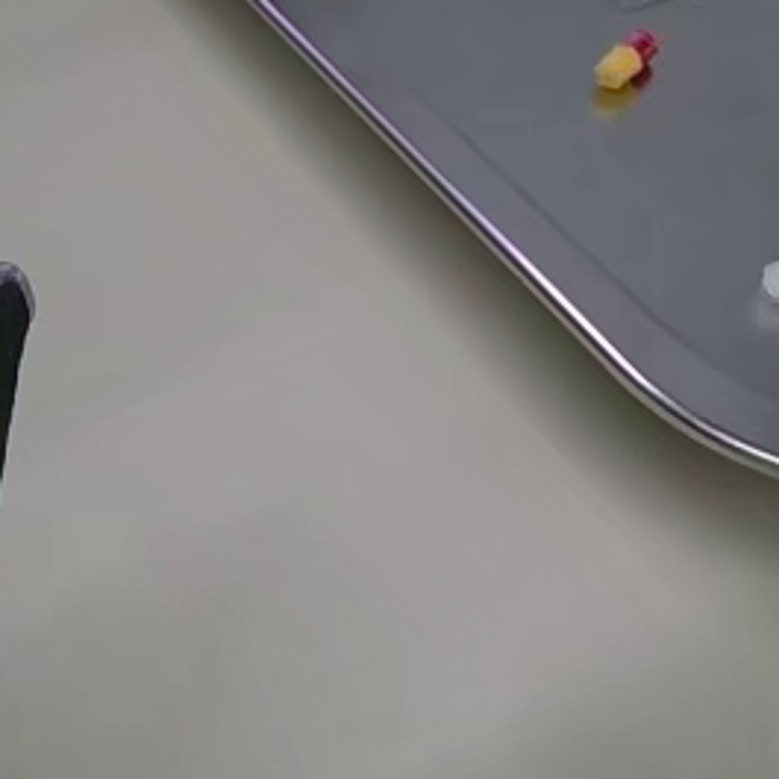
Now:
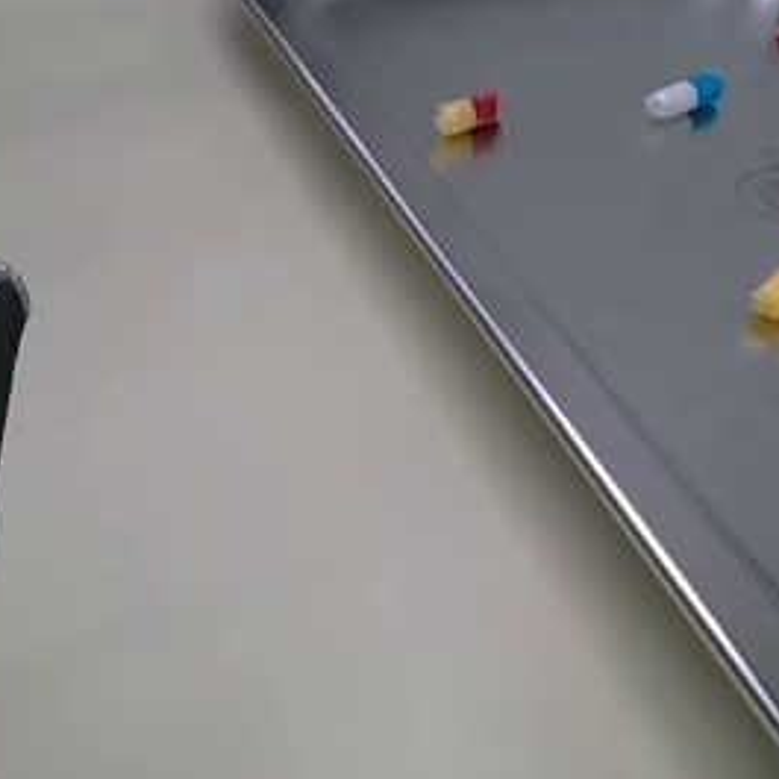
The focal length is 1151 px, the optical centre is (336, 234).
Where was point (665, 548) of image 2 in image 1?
[522, 247]
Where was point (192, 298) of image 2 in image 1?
[95, 124]
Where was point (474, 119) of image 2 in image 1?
out of view
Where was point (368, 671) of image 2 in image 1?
[285, 390]
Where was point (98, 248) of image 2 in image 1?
[2, 92]
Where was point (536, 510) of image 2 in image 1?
[419, 255]
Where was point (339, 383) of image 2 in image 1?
[237, 177]
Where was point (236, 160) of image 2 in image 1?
[122, 6]
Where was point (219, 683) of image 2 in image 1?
[156, 414]
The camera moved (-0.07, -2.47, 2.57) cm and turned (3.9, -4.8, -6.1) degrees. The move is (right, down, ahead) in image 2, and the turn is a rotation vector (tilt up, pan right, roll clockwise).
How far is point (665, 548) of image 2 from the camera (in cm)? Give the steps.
In image 1: (522, 247)
Lens distortion: small
Corrected for the turn = (522, 247) rotated by (-3.9, 4.8, 6.1) degrees = (617, 352)
Disparity in y = 352 - 548 = -196 px
Pixels from centre = 352 - 234 = 118 px
Depth = (focal length * move down - pixels from centre * move ahead) / disparity = (1151 * (-2.47) - 118 * 2.57) / (-196) = (-2842.97 - 303.26) / (-196) = -3146.23 / (-196) = 16.1 cm
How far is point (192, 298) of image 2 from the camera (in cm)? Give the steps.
In image 1: (95, 124)
Lens distortion: small
Corrected for the turn = (95, 124) rotated by (-3.9, 4.8, 6.1) degrees = (204, 184)
Disparity in y = 184 - 298 = -114 px
Pixels from centre = 184 - 234 = -50 px
Depth = (focal length * move down - pixels from centre * move ahead) / disparity = (1151 * (-2.47) - (-50) * 2.57) / (-114) = (-2842.97 - (-128.5)) / (-114) = -2714.47 / (-114) = 23.8 cm
